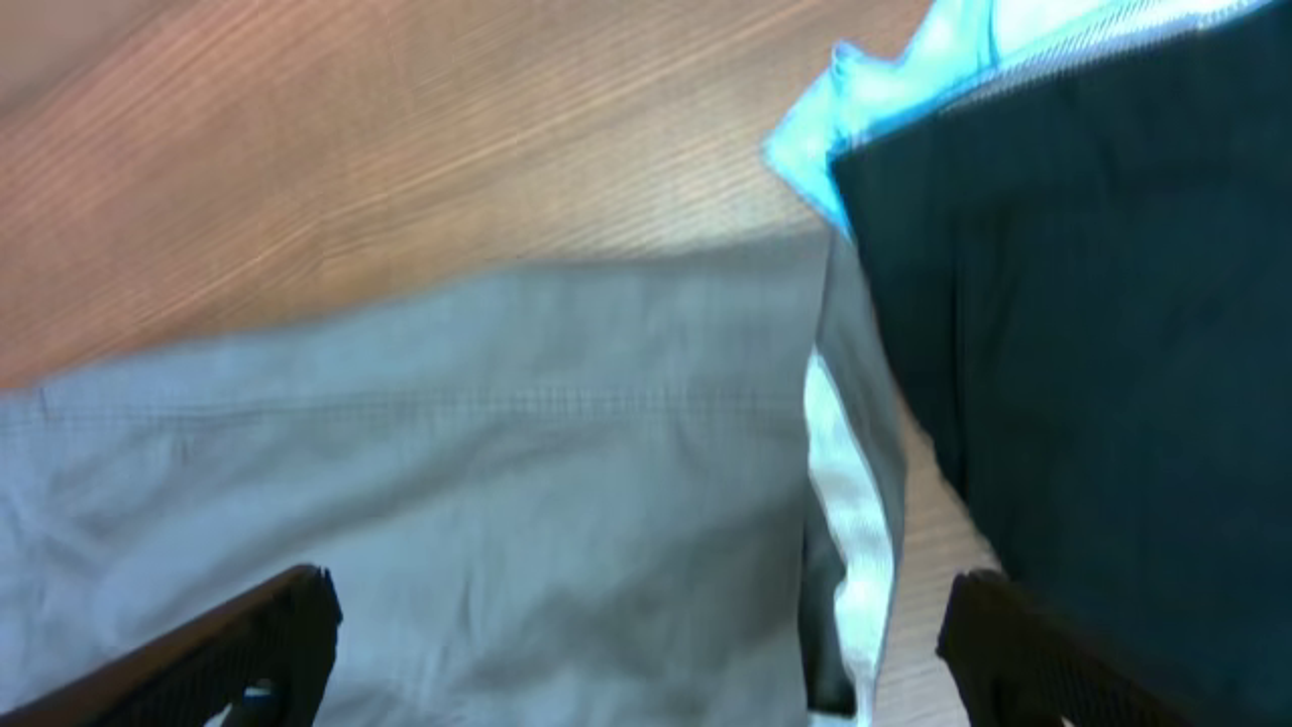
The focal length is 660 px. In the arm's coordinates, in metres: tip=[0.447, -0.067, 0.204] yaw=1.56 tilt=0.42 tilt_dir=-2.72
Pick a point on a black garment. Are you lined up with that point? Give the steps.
Black garment: at (1070, 213)
Where the gripper would land: (727, 415)
Error right in the image: about 0.135 m
Error up in the image: about 0.085 m
Image right, in the arm's axes = (cos(yaw), sin(yaw)) = (cos(1.56), sin(1.56)) = (0.011, 1.000)
Image up, in the arm's axes = (-sin(yaw), cos(yaw)) = (-1.000, 0.011)
Move = error right * image right + error up * image up = 0.135 * (0.011, 1.000) + 0.085 * (-1.000, 0.011) = (-0.084, 0.136) m
New position = tip + move = (0.447, -0.067) + (-0.084, 0.136) = (0.363, 0.069) m
Length of the move = sqrt((-0.084)^2 + 0.136^2) = 0.160 m
Lined up (within 0.02 m)? 0.160 >= 0.02, so no
